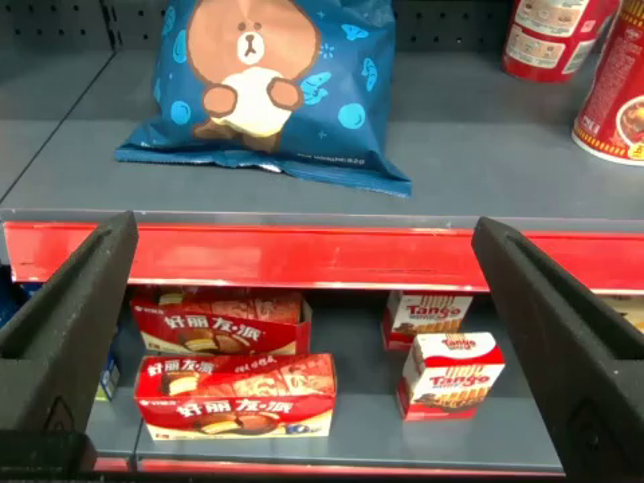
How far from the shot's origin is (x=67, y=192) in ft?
0.953

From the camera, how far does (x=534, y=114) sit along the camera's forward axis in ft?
1.296

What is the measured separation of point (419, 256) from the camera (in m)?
0.288

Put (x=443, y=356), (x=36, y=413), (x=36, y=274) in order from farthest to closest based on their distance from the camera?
(x=443, y=356), (x=36, y=274), (x=36, y=413)

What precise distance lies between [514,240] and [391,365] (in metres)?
0.597

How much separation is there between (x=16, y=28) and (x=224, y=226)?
0.403 metres

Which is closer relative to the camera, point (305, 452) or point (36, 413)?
point (36, 413)

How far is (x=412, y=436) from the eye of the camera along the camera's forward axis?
24.18 inches

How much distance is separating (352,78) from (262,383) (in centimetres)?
37.4

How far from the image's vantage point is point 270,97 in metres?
0.278

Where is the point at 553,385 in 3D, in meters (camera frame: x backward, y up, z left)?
(-0.094, -0.029, -0.047)

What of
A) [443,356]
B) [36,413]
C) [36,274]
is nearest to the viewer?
[36,413]

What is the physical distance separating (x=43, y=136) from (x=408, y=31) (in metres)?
0.376

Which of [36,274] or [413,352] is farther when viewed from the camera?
[413,352]

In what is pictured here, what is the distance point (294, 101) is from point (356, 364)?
0.486 metres

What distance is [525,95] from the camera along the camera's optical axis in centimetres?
42.1

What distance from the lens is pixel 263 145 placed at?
0.299 metres

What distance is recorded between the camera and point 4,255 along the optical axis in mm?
275

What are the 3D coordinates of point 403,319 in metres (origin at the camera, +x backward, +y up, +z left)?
(-0.662, -0.116, -0.118)

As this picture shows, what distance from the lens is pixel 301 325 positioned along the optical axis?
23.82 inches

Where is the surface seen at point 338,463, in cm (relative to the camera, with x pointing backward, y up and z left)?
(-58.5, -29.4, -2.1)

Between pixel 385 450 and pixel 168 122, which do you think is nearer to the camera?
pixel 168 122

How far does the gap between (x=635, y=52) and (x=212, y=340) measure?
1.813ft
